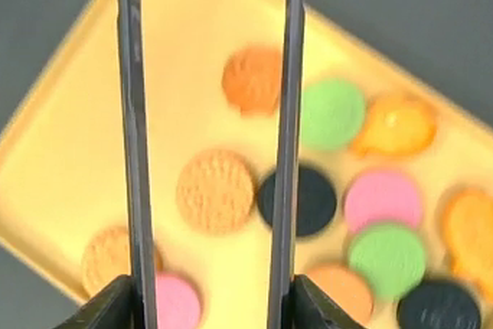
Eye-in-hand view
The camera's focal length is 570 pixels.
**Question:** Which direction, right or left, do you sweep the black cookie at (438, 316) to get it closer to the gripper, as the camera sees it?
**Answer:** left

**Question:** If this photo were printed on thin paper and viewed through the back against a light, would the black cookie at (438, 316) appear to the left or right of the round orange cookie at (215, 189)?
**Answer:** left

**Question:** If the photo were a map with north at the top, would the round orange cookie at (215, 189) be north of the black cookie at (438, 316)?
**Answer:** yes

